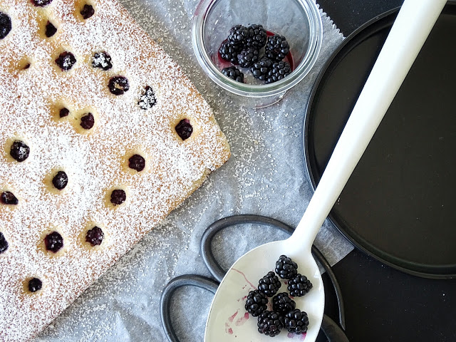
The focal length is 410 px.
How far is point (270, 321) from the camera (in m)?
0.313
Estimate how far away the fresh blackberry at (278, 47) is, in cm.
33.2
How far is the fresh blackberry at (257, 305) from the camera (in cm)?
32.0
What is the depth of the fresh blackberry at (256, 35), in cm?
33.0
